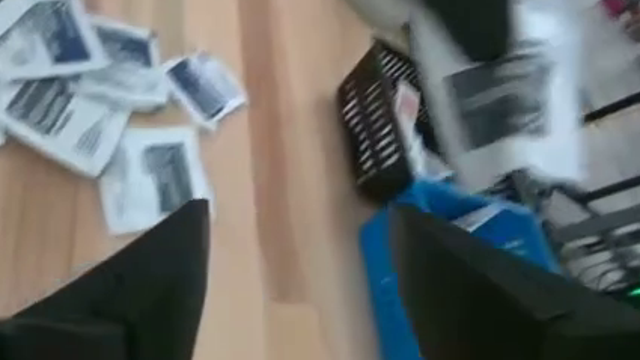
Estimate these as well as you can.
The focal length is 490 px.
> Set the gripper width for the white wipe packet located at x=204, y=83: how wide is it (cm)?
4.2 cm wide.
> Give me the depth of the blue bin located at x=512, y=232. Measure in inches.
About 14.3 in.
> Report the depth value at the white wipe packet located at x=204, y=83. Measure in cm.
28.5 cm, roughly.
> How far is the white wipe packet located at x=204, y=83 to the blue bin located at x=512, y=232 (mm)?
My estimate is 258 mm.
